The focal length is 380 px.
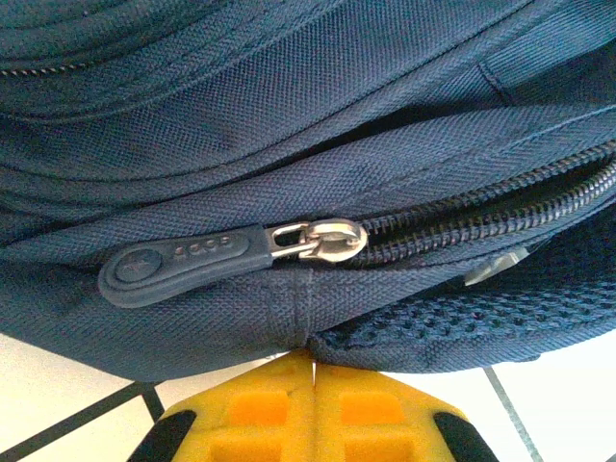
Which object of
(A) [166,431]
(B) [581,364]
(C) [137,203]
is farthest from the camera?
(B) [581,364]

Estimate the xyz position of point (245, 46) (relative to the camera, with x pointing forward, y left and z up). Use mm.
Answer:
(74, 12, 36)

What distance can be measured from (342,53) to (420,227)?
0.133 ft

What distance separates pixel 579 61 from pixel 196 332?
119 millimetres

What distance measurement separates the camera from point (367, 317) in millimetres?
88

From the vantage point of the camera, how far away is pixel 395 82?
81mm

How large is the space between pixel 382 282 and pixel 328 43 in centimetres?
5.0

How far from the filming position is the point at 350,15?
0.08 m

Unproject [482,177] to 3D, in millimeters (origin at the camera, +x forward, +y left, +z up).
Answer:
(84, -39, 12)

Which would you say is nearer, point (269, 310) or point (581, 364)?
point (269, 310)

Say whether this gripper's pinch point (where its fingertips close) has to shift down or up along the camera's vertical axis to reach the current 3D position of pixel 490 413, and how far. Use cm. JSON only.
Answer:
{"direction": "down", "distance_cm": 2.5}

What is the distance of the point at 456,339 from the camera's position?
0.08 m

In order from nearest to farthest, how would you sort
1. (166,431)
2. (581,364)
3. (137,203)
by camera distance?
1. (166,431)
2. (137,203)
3. (581,364)

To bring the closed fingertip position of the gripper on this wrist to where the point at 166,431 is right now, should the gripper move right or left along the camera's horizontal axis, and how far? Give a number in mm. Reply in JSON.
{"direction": "left", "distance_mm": 23}

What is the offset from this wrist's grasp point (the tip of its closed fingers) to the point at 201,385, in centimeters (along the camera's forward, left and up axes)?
(1.8, 3.2, -1.1)

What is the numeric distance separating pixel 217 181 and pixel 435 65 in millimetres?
53

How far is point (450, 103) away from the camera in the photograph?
95 millimetres

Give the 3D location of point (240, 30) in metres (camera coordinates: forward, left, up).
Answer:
(0.073, 0.013, 0.039)

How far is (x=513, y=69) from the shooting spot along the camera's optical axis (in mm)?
97

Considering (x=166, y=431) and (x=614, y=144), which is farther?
(x=614, y=144)

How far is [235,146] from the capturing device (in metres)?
0.08

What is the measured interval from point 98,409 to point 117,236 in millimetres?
60

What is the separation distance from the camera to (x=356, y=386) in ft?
0.24

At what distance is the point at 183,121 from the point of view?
76 mm

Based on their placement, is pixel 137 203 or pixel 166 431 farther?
pixel 137 203

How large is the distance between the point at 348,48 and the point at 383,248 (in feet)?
0.14

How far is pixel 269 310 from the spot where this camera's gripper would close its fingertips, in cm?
2.5
